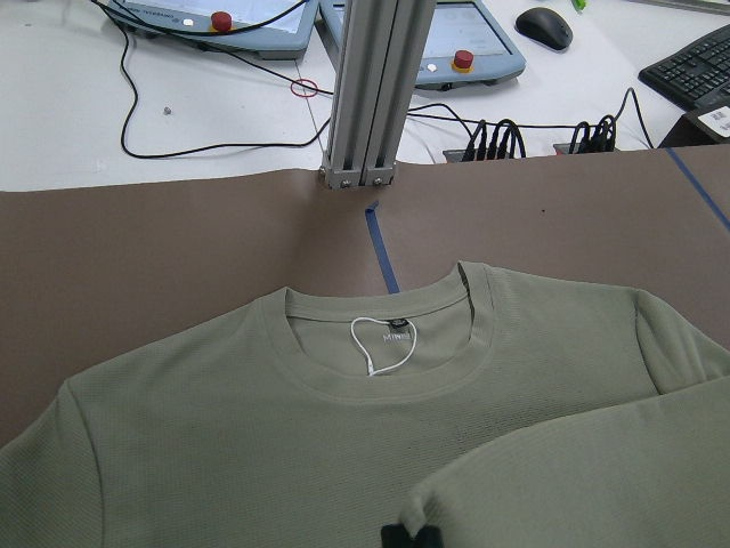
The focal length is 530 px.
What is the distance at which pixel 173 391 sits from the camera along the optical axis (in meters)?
0.38

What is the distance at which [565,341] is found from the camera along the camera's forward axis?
45.2 cm

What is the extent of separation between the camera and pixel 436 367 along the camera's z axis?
1.376 ft

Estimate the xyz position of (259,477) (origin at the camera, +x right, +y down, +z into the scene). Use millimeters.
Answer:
(-71, 136, 349)

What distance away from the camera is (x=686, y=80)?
94.8 centimetres

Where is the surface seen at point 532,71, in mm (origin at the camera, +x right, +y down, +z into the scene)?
(291, -353, 926)

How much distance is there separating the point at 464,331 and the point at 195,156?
421mm

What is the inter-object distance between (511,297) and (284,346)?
20.6 cm

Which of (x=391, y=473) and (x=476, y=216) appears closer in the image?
(x=391, y=473)

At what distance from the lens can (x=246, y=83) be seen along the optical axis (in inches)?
30.35

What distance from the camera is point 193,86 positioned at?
0.75 meters

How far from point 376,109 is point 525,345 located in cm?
23.6

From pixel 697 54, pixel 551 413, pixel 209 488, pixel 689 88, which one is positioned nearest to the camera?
pixel 209 488

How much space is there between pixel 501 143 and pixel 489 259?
0.835ft

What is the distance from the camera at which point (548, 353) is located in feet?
1.46

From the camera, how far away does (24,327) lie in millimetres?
386

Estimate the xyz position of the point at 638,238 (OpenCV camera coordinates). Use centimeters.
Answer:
(28.1, -3.5, 54.6)

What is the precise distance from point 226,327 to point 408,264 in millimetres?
170

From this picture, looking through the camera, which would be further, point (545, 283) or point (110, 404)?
point (545, 283)

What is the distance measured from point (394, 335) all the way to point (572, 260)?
0.670ft

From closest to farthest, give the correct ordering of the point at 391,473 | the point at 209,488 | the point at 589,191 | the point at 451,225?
the point at 209,488 < the point at 391,473 < the point at 451,225 < the point at 589,191

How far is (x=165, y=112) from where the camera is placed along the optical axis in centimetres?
70.8

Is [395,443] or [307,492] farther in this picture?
[395,443]
